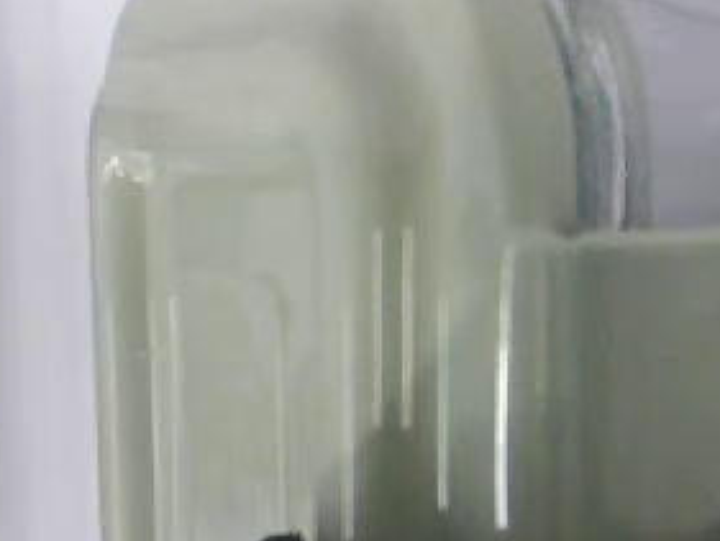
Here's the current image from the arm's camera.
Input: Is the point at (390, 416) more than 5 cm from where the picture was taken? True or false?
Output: True.
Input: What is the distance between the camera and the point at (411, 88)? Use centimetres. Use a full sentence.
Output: The estimated depth of the point at (411, 88) from the camera is 9.9 cm.
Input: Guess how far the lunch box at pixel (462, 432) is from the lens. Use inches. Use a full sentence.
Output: The distance between the lens and the lunch box at pixel (462, 432) is 3.7 in.
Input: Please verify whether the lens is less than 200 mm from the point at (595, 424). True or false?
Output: True.
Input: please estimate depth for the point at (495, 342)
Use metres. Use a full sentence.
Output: Along the camera's viewing axis, the point at (495, 342) is 0.092 m out.
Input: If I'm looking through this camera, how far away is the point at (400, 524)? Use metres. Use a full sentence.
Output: The point at (400, 524) has a depth from the camera of 0.097 m.
